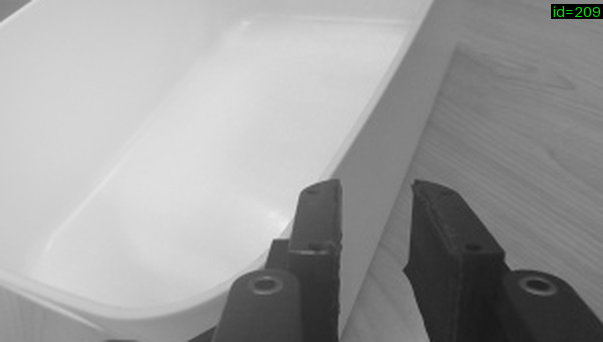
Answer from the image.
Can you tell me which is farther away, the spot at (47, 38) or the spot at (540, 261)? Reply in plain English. Of the spot at (47, 38) and the spot at (540, 261), the more remote from the camera is the spot at (47, 38).
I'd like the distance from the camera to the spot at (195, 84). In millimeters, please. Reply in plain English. From the lens, the spot at (195, 84) is about 323 millimeters away.
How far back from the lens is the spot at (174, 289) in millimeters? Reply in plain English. From the lens, the spot at (174, 289) is about 216 millimeters away.
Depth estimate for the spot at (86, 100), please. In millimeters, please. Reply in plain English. The estimated depth of the spot at (86, 100) from the camera is 270 millimeters.
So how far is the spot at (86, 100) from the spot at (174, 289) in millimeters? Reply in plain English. The distance from the spot at (86, 100) to the spot at (174, 289) is 131 millimeters.
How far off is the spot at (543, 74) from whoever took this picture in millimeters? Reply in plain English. The depth of the spot at (543, 74) is 247 millimeters.
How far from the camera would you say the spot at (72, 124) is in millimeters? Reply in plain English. The camera sees the spot at (72, 124) at a depth of 265 millimeters.
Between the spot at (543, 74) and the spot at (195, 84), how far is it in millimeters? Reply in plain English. distance from the spot at (195, 84) to the spot at (543, 74) is roughly 233 millimeters
